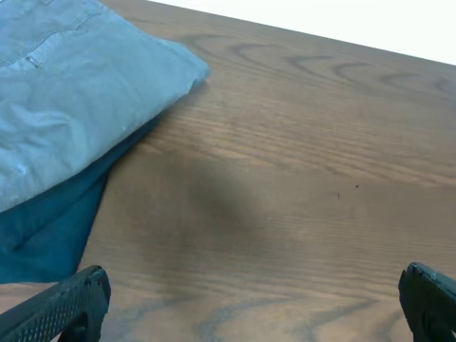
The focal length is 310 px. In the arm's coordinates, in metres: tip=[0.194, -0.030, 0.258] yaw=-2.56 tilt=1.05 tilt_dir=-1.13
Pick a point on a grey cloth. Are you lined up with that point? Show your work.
Grey cloth: pixel (65, 77)
Spot straight below the gripper: (190, 341)
Offset right in the image ≈ -0.161 m
Offset up in the image ≈ 0.226 m
Image right, in the arm's axes = (cos(yaw), sin(yaw)) = (cos(-2.56), sin(-2.56)) = (-0.836, -0.549)
Image up, in the arm's axes = (-sin(yaw), cos(yaw)) = (0.549, -0.836)
Move = offset right · image right + offset up · image up = -0.161 · (-0.836, -0.549) + 0.226 · (0.549, -0.836) = (0.259, -0.101) m
New position = tip + move = (0.194, -0.030) + (0.259, -0.101) = (0.453, -0.131) m
Length of the move = √(0.259² + (-0.101)²) = 0.278 m
Lined up (within 0.02 m)? 0.278 ≥ 0.02, so no
